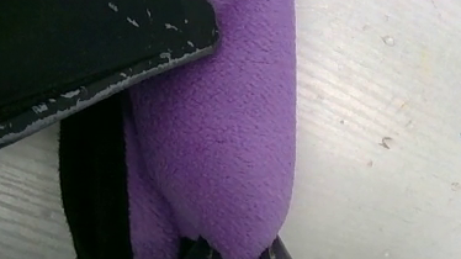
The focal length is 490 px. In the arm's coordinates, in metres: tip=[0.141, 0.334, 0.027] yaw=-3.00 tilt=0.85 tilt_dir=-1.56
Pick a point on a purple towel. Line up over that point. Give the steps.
Purple towel: pixel (210, 123)
Where the gripper would land: (242, 244)
Offset right in the picture ≈ -0.011 m
Offset up in the picture ≈ 0.035 m
Picture right, in the arm's axes = (cos(yaw), sin(yaw)) = (cos(-3.00), sin(-3.00)) = (-0.990, -0.141)
Picture up, in the arm's axes = (-sin(yaw), cos(yaw)) = (0.141, -0.990)
Move = offset right × picture right + offset up × picture up = -0.011 × (-0.990, -0.141) + 0.035 × (0.141, -0.990) = (0.016, -0.033) m
New position = tip + move = (0.141, 0.334) + (0.016, -0.033) = (0.157, 0.301) m
Distance to move = √(0.016² + (-0.033)²) = 0.037 m
Lined up to begin with (within 0.02 m)? 0.037 ≥ 0.02, so no
